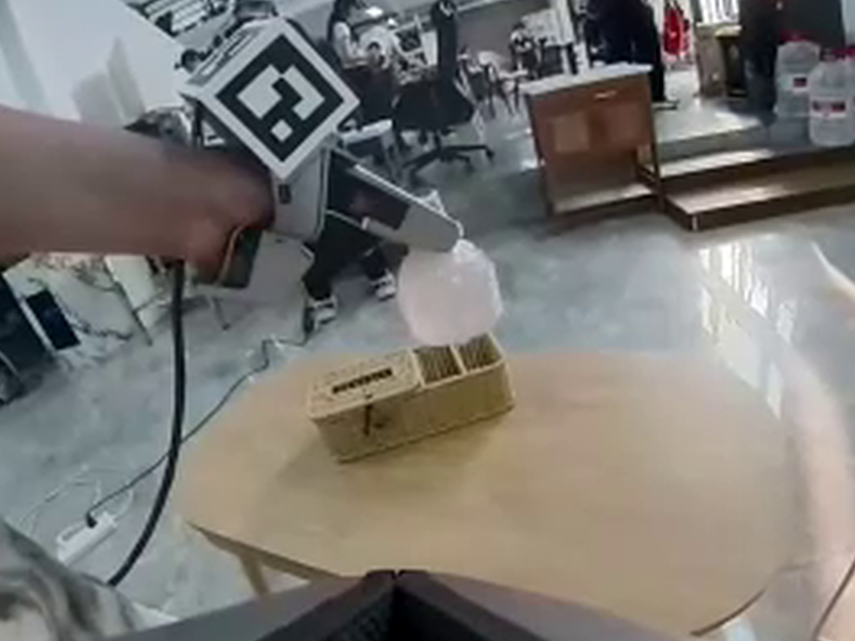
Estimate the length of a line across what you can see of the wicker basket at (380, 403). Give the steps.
Actual size ≈ 31.1 cm
Edges: (314, 423), (503, 364)
Size in pixels = √((503 − 314)² + (423 − 364)²) = 198 px
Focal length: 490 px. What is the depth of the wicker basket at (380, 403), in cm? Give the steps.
Depth = focal length × actual size ÷ size in pixels = 490 × 31.1 ÷ 198 = 77.0 cm
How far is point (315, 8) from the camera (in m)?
6.454
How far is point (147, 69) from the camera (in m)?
4.159
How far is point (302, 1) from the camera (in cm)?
638.9
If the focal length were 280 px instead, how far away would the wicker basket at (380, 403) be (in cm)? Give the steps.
Depth = focal length × actual size ÷ size in pixels = 280 × 31.1 ÷ 198 = 44.0 cm
